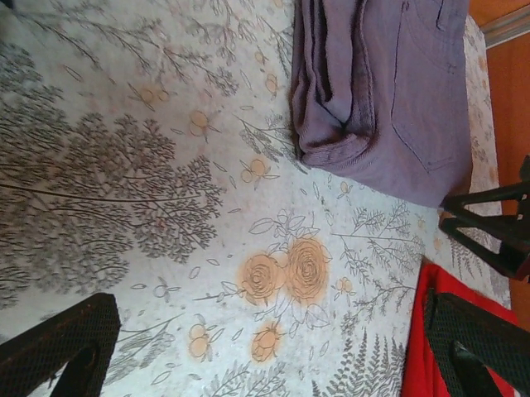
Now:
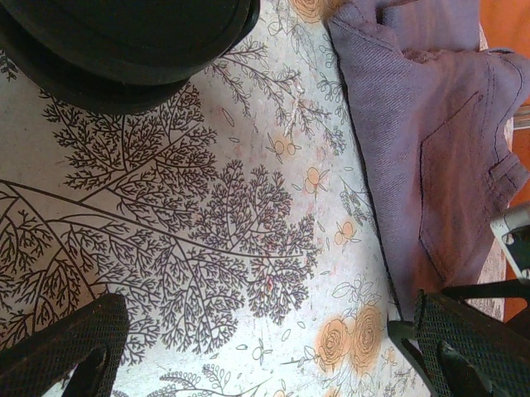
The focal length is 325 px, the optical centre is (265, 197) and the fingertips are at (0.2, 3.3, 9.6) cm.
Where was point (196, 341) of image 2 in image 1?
[80, 283]
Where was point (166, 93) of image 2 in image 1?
out of view
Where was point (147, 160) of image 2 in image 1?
out of view
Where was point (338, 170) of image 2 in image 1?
[232, 111]
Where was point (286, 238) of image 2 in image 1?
[174, 181]
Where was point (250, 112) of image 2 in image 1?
[101, 65]
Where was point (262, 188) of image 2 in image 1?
[133, 136]
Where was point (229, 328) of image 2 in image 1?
[119, 270]
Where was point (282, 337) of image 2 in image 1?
[190, 274]
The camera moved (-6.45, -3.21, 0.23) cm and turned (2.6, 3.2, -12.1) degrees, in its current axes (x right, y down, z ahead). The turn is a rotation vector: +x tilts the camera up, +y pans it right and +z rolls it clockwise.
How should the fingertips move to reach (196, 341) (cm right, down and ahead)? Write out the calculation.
In image 1: (80, 283)
Lens distortion: small
With the camera's turn undone = (80, 283) rotated by (-2.6, -3.2, 12.1) degrees = (37, 257)
Shift in x = 37 - 196 = -159 px
Pixels from centre = 37 - 265 = -228 px
Depth = (focal length * move right - pixels from centre * move ahead) / shift = (325 * (-6.45) - (-228) * 0.23) / (-159) = (-2096.25 - (-52.44)) / (-159) = -2043.81 / (-159) = 12.9 cm
Right of the camera = (x - centre x) * depth / focal length = (196 - 265) * 12.9 / 325 = -2.7 cm
Down from the camera = (y - centre y) * depth / focal length = (341 - 197) * 12.9 / 325 = 5.7 cm
Offset = (right, down, depth) - fingertips = (-2.7, 5.7, 12.9) - (0.2, 3.3, 9.6) = (-2.9, 2.4, 3.3) cm
Between the fingers? no
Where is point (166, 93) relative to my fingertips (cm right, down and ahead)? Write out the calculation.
In image 1: out of view, so can't triangulate
Estimated depth ≈ 9.8 cm
Right of the camera = (x - centre x) * depth / focal length = (166 - 265) * 9.8 / 325 = -3.0 cm
Down from the camera = (y - centre y) * depth / focal length = (93 - 197) * 9.8 / 325 = -3.1 cm
Offset = (right, down, depth) - fingertips = (-3.0, -3.1, 9.8) - (0.2, 3.3, 9.6) = (-3.2, -6.4, 0.2) cm
Between the fingers? no
